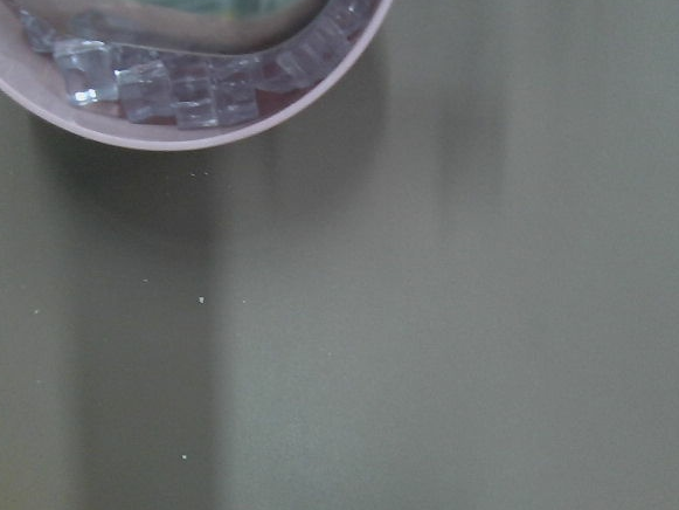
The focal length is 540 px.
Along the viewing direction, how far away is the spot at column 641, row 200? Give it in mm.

about 324 millimeters

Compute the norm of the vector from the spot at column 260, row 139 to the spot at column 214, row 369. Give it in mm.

about 140 millimeters

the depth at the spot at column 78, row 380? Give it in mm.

about 325 millimeters

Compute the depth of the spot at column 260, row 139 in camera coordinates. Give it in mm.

about 314 millimeters

